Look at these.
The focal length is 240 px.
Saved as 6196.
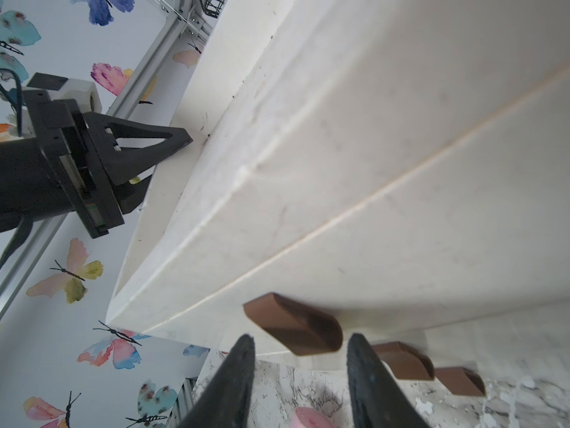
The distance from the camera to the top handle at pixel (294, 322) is 87 mm.
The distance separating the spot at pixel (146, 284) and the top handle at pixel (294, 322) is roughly 59 mm.
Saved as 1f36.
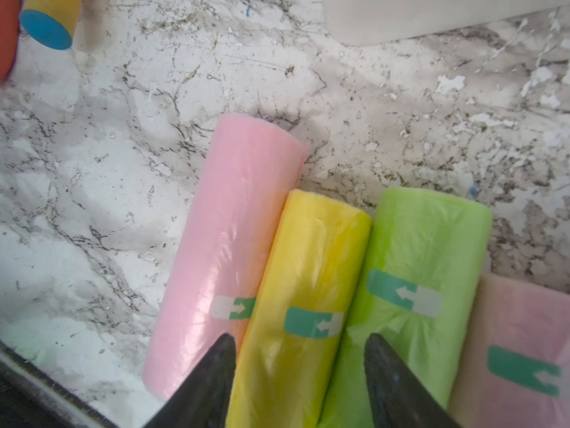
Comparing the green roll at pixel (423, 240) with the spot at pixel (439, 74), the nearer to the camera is the green roll at pixel (423, 240).
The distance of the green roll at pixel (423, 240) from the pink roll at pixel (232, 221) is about 85 mm.
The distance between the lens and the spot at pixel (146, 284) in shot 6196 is 96 mm.
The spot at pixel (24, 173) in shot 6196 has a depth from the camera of 151 mm.
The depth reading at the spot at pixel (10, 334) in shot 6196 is 460 mm.
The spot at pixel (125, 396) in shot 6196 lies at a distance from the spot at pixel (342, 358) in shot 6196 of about 632 mm.
